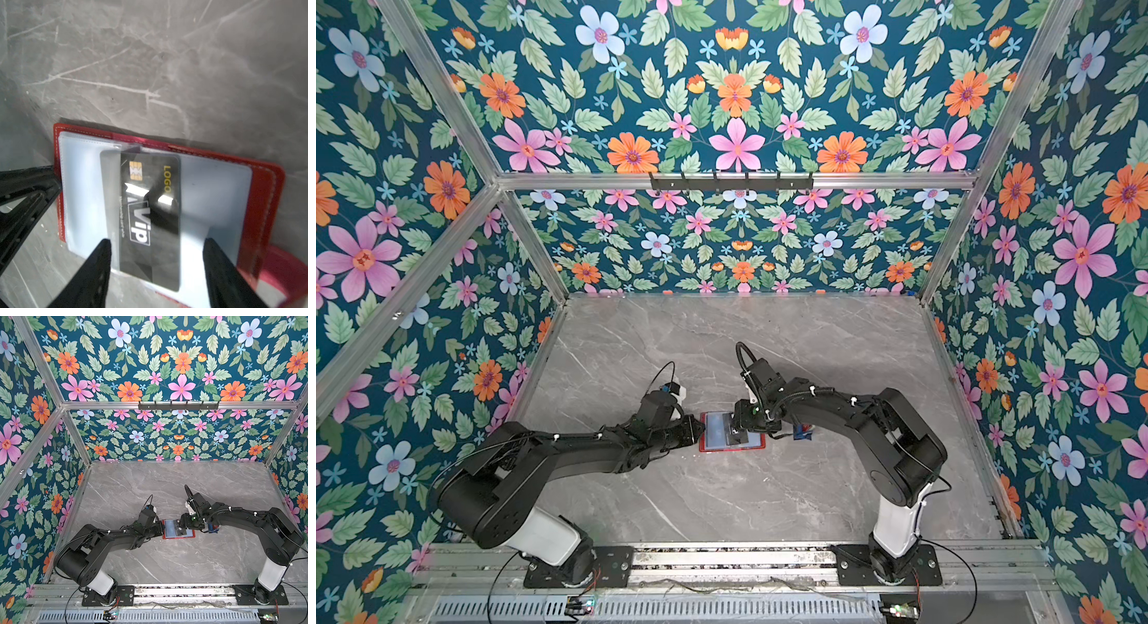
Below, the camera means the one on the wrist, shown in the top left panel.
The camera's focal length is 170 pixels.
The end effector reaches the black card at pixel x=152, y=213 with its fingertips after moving 0 cm left, 1 cm up and 2 cm forward.
